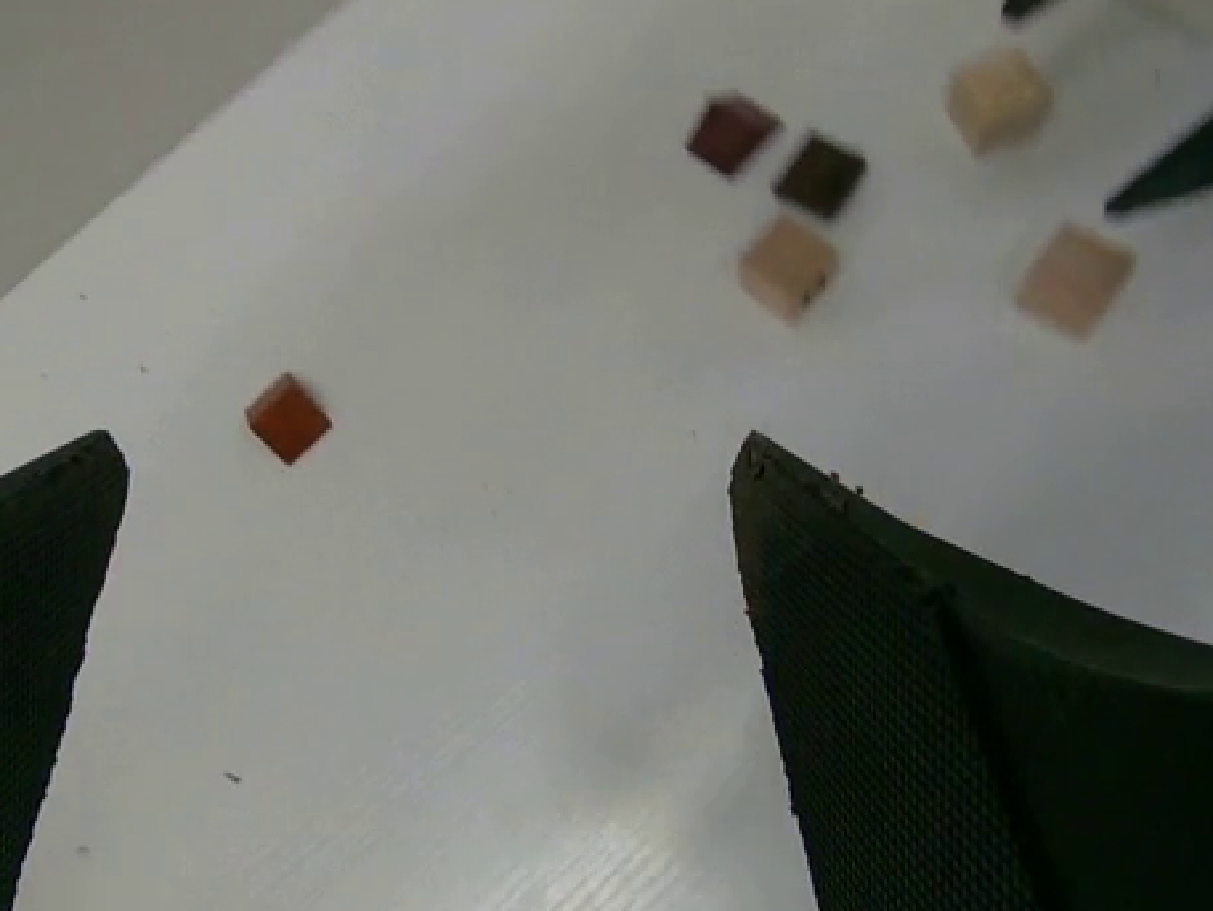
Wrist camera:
Question: I need to know whether the tan cube @ (789, 264) is too wide for fingers that open to 1.8 cm. Is it?
Answer: Yes.

Question: Which way does the tan cube @ (789, 264) need to move, left or right, to be horizontally centred in the photo?
Answer: left

